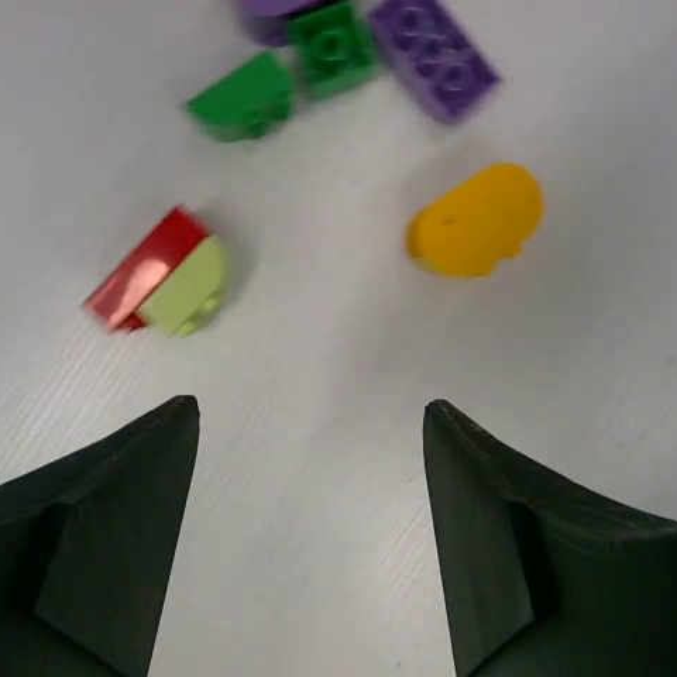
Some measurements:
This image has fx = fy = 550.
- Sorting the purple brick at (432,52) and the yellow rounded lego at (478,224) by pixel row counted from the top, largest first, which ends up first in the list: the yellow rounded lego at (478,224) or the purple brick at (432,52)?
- The yellow rounded lego.
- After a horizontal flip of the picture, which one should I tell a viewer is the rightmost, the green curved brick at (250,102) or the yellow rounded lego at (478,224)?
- The green curved brick.
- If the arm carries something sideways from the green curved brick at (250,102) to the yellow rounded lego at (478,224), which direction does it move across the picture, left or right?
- Right.
